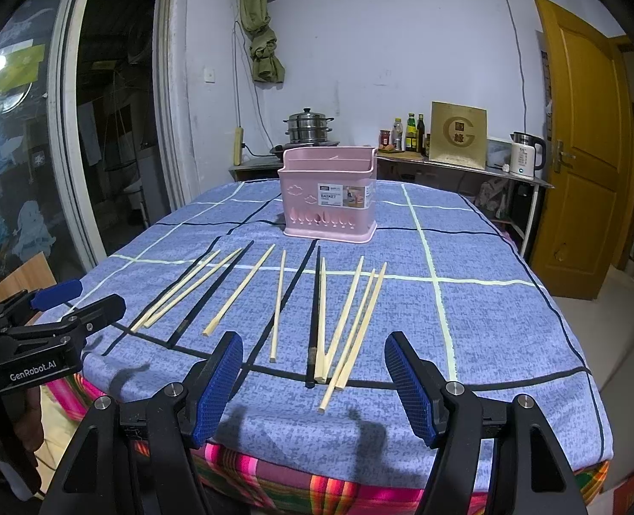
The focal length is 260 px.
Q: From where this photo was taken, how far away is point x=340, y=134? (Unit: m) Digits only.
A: 1.65
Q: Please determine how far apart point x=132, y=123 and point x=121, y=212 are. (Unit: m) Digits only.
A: 1.22
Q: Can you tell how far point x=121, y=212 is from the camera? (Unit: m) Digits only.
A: 2.74
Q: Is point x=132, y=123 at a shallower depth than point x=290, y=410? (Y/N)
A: N
